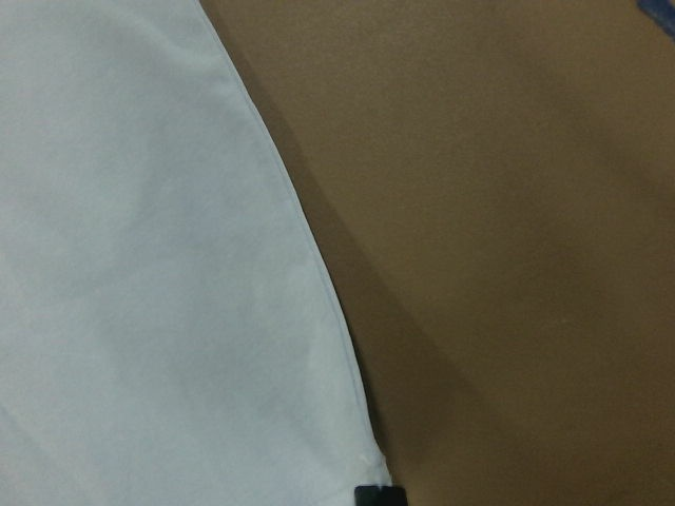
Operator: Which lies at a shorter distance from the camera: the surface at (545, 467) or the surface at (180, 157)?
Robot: The surface at (545, 467)
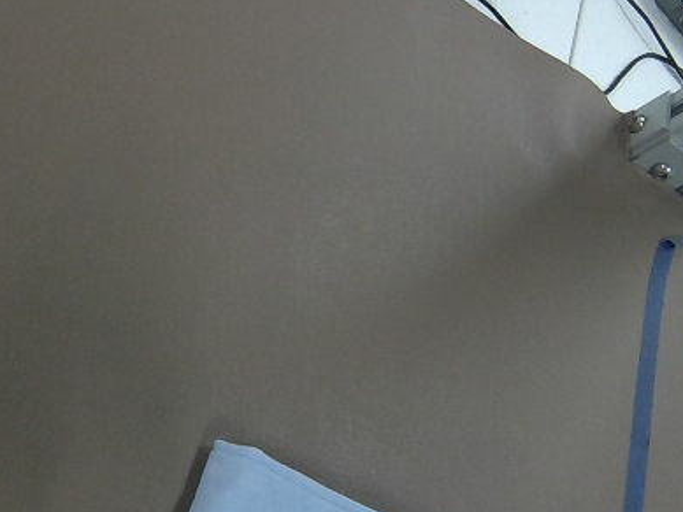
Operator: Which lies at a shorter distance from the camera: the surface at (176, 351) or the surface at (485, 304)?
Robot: The surface at (176, 351)
